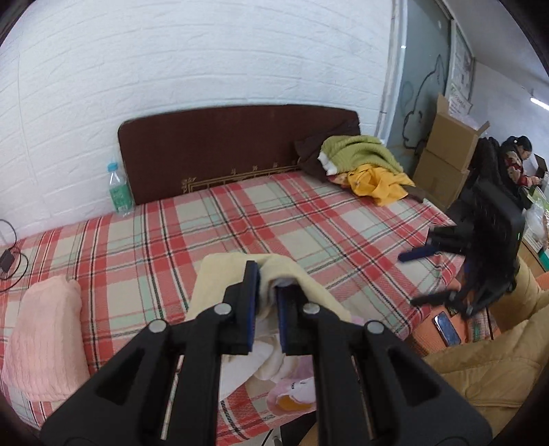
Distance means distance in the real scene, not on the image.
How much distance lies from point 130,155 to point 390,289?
28.45 inches

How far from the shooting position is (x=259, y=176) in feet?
2.346

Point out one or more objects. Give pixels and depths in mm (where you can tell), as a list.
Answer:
- water bottle (120,192)
- pale yellow garment (309,285)
- folded pink knit (45,336)
- brown headboard (223,148): 598 mm
- plaid bed (240,223): 544 mm

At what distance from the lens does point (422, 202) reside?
65.0cm

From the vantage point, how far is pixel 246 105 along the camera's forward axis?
1.822ft

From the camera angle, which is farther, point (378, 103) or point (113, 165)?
point (378, 103)

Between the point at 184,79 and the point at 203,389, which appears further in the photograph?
the point at 184,79

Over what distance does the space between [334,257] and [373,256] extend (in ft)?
0.328

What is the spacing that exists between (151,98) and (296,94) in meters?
0.456

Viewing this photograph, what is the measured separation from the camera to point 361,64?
62.9cm

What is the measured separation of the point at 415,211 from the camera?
1.977 ft

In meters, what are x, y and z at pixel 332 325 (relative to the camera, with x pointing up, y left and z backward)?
(-0.040, -0.024, -0.069)

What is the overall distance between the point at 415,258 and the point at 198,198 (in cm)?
58.6

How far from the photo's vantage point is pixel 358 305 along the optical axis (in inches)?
13.76

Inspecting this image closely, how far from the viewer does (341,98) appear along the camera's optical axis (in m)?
0.697

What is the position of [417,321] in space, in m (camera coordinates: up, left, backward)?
(-0.212, -0.306, -0.313)

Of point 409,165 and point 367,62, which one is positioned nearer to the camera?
point 367,62

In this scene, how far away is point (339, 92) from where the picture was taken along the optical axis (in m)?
0.677
